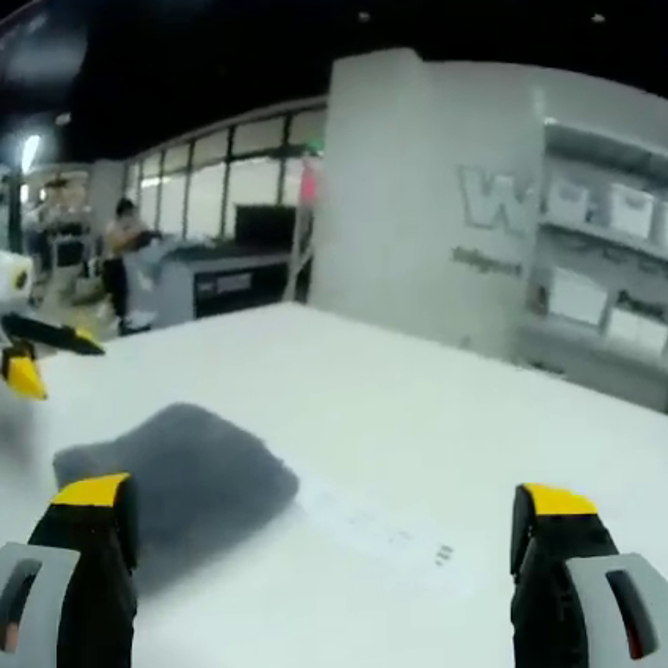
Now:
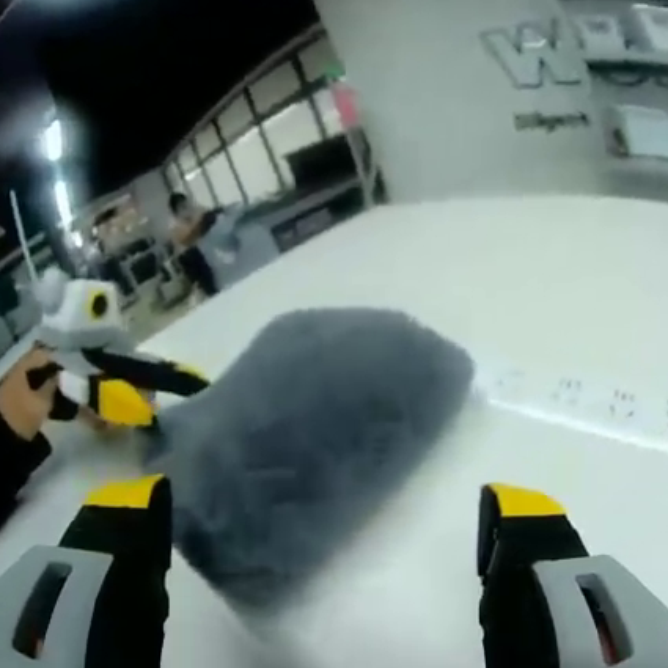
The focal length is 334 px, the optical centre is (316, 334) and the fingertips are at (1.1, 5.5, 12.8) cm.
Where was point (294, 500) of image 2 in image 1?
[154, 541]
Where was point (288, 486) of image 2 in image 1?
[157, 531]
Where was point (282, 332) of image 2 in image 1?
[175, 421]
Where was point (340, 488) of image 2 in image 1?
[180, 544]
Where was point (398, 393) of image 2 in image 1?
[239, 493]
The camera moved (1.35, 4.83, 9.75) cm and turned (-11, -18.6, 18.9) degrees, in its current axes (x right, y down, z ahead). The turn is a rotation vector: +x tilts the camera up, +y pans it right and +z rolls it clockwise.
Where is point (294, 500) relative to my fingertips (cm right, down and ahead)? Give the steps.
Match in image 1: (154, 541)
Lens distortion: too large to triangulate
Depth ~ 13.5 cm
Right of the camera ~ -1.0 cm
Down from the camera ~ 7.4 cm
Offset = (right, down, depth) - fingertips = (-1.0, 7.4, 13.5) - (1.1, 5.5, 12.8) = (-2.1, 1.9, 0.7) cm
Is that point where the fingertips would close? no
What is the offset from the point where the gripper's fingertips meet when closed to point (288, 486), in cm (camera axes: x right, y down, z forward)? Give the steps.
Match in image 1: (157, 531)
Lens distortion: too large to triangulate
Depth ~ 13.8 cm
Right of the camera ~ -1.3 cm
Down from the camera ~ 6.8 cm
Offset = (right, down, depth) - fingertips = (-1.3, 6.8, 13.8) - (1.1, 5.5, 12.8) = (-2.4, 1.3, 1.0) cm
Is that point where the fingertips would close? maybe
